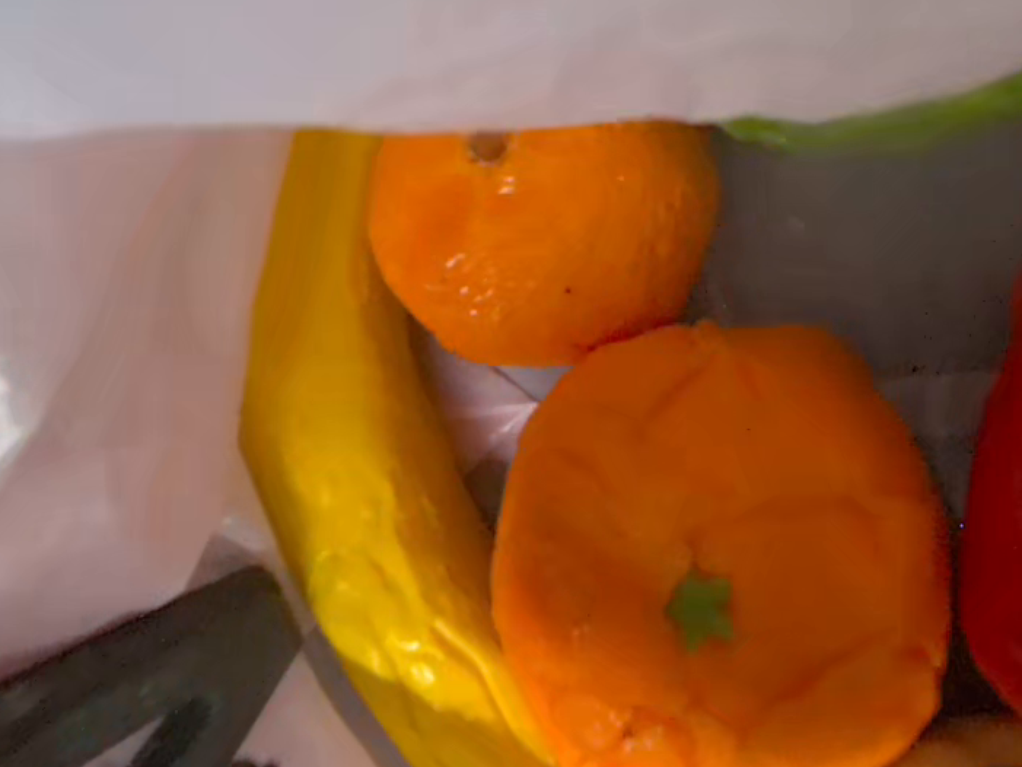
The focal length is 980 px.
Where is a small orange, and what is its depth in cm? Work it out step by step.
Position in the image: (535, 234)
Opposite edges: (375, 257), (710, 237)
Apparent size = sqrt((710 - 375)**2 + (257 - 237)**2) = 336 px
Physical size ~ 4.8 cm
Depth = focal length * physical size / apparent size = 980 * 4.8 / 336 = 14.0 cm
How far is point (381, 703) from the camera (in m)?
0.148
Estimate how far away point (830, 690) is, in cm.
12.0
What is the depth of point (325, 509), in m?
0.150
